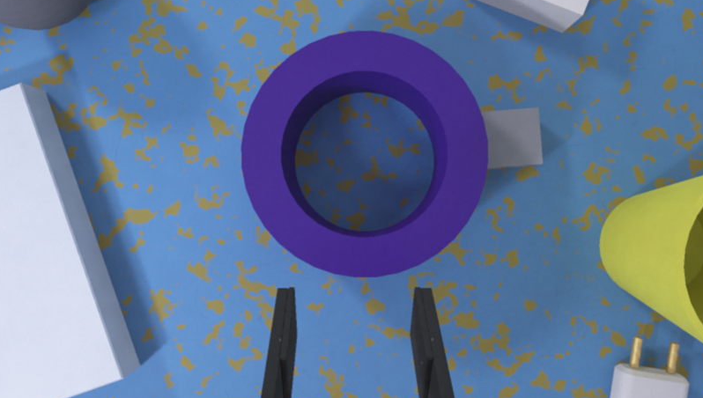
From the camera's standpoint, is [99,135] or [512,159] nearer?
[512,159]

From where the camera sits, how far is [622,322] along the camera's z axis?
0.28 m

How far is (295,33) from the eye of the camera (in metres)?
0.29

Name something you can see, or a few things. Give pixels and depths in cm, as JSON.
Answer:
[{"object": "box", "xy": [40, 266], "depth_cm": 27.0}, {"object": "block", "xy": [513, 137], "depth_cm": 26.8}, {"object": "cup", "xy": [658, 248], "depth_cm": 20.9}, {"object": "plug", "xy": [648, 383], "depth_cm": 26.6}]

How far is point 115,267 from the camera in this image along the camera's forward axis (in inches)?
11.44

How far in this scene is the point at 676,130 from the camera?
0.927ft

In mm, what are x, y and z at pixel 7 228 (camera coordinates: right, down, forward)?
(-176, 15, 270)

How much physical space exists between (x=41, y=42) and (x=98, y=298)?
14.6 centimetres

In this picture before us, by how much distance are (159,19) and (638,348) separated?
0.31m

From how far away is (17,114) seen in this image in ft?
0.89

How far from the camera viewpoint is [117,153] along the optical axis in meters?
0.29

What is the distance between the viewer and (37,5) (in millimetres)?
246

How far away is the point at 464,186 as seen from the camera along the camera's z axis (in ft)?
0.78

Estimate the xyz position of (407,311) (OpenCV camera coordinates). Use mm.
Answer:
(31, 61, 286)

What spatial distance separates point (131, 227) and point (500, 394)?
8.71 inches

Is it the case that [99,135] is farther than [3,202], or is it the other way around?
[99,135]

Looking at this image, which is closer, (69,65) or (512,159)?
(512,159)

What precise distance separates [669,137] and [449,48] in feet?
0.42
